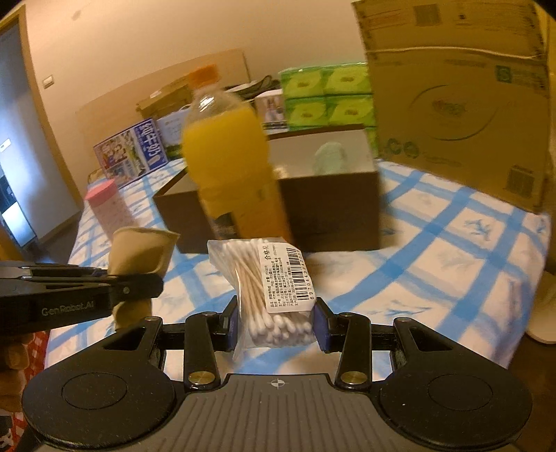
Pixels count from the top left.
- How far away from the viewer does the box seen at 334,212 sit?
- Approximately 32.6 centimeters.
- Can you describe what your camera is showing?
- My gripper is holding a clear plastic package with a printed label over a table with a striped cloth, where a tall yellow object and a brown box stand, with more boxes around.
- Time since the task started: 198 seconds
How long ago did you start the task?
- 198 seconds ago.
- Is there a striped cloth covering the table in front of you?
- Yes, the table has a striped cloth on it.
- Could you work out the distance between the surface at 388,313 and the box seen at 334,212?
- Approximately 14.2 centimeters.
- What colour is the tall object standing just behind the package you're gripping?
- Yellow-orange.
